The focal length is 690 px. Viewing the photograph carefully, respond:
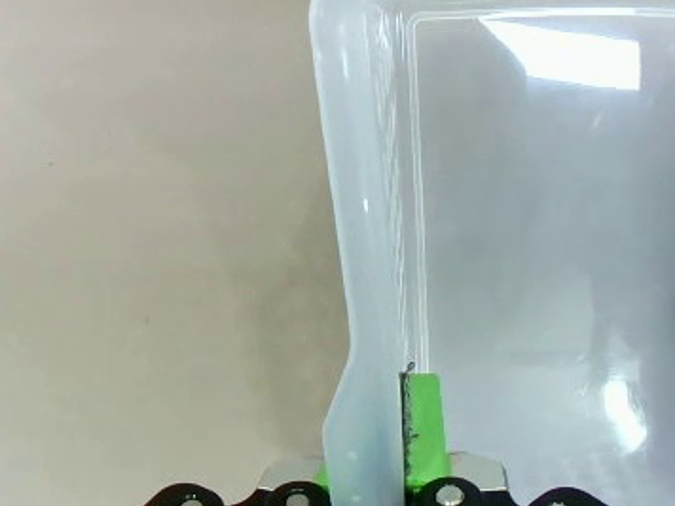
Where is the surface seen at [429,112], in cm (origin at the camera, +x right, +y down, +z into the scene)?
(2.2, -3.4, 16.2)

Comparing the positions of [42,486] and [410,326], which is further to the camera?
[42,486]

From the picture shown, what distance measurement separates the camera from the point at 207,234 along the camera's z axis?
18.5 centimetres

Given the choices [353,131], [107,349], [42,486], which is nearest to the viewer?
[353,131]

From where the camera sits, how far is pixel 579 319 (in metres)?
0.180

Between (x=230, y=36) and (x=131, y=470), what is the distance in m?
0.149

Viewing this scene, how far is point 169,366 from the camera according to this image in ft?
0.666

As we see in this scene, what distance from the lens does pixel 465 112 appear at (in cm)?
16.1

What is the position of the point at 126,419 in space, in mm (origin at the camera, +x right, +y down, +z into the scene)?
(-69, 54, 213)

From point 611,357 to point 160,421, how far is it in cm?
14.0

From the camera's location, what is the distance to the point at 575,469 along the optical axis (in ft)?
0.647

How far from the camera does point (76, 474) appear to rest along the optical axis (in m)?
0.226

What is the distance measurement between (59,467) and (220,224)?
11.7 cm

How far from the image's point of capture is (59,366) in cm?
20.7

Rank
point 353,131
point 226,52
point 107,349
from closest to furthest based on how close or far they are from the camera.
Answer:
1. point 353,131
2. point 226,52
3. point 107,349

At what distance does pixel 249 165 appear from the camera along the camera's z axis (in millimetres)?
176

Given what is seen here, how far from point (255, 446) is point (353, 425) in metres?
0.100

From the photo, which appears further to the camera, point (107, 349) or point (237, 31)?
point (107, 349)

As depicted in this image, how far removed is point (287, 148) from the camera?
6.82 inches

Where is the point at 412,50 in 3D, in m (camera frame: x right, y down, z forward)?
(0.017, -0.048, 0.156)

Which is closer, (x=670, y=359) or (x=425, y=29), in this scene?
(x=425, y=29)

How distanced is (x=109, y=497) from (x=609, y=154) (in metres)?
0.201

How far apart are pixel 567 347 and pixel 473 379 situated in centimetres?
2.8
